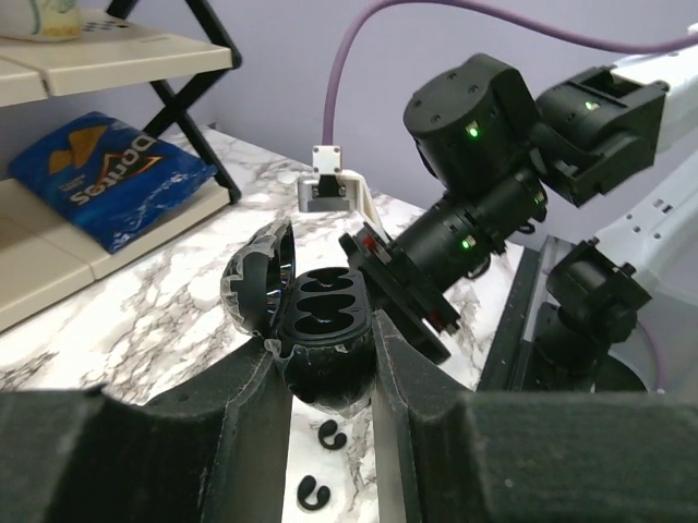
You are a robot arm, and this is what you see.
What is the range offset of point (x=241, y=120) behind point (x=431, y=231)? Reply in plain English.
Answer: The distance from the camera to point (x=241, y=120) minus the distance to point (x=431, y=231) comes out to 0.632 meters.
Please estimate how far point (x=395, y=216) lies from point (x=431, y=231). Reply in plain English.
Answer: distance from point (x=395, y=216) to point (x=431, y=231) is roughly 0.441 meters
What's the as-the-crow-flies distance from point (x=122, y=396) to point (x=241, y=120)? Reply in plain English.
Answer: The segment joining point (x=122, y=396) and point (x=241, y=120) has a length of 0.704 meters.
